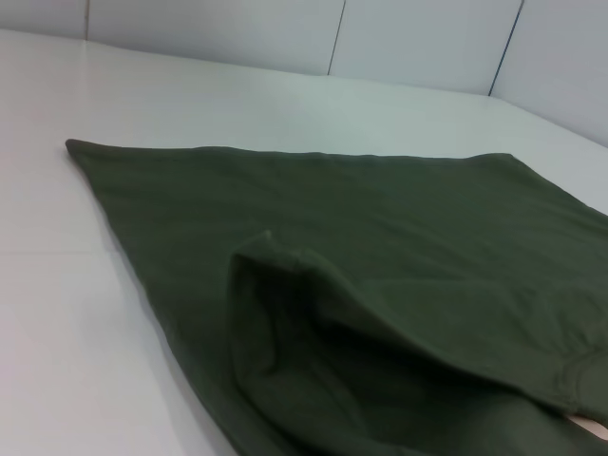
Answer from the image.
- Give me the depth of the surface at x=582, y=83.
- The range from the camera to the surface at x=582, y=83 is 101.2 cm.
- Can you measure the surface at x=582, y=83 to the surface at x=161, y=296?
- A straight line from the surface at x=582, y=83 to the surface at x=161, y=296 would be 94.6 cm long.
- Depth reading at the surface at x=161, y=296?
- The surface at x=161, y=296 sits 31.5 cm from the camera.
